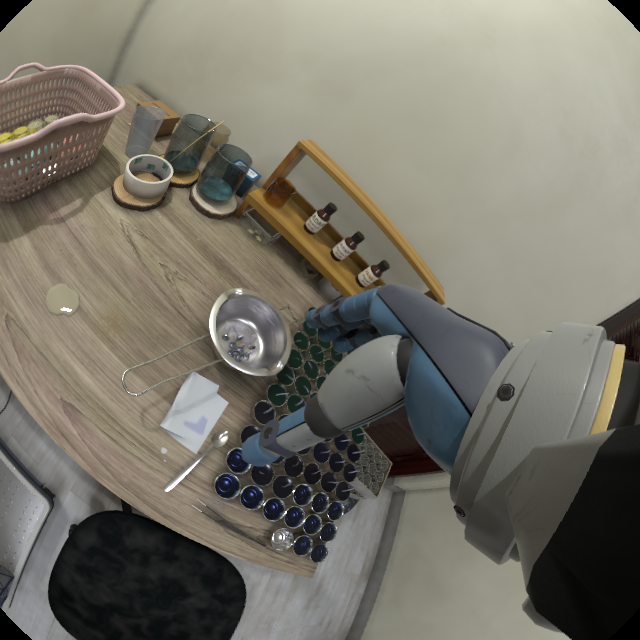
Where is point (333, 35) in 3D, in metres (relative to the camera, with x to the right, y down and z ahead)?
(0.030, -0.629, 0.322)

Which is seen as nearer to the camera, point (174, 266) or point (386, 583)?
point (174, 266)

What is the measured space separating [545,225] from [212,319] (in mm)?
743

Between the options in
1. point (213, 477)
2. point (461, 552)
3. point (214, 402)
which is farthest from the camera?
point (461, 552)

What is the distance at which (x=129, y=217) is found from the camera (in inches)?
13.56

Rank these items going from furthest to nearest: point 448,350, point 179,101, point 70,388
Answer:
point 179,101 → point 70,388 → point 448,350

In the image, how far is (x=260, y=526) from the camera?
0.28 metres

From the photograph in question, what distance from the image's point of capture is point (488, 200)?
46.8 cm

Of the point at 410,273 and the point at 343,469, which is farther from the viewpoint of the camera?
the point at 410,273

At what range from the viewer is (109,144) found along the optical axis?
346 millimetres

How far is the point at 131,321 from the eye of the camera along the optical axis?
29.7cm

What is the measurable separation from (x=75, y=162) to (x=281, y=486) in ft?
2.14

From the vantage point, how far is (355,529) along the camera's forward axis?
3.772 feet

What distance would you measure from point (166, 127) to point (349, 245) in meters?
0.56

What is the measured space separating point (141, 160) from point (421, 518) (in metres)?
1.97

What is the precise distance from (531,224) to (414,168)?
0.32 m

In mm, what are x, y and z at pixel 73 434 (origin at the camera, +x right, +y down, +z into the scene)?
(-290, 135, 184)

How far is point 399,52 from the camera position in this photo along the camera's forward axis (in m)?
0.32

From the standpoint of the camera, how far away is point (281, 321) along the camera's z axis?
41.1cm

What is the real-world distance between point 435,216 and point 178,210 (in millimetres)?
566

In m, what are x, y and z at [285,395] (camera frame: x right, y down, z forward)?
(-0.056, 0.123, 0.407)

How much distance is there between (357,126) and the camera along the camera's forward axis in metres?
0.47

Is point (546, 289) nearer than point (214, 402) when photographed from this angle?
No
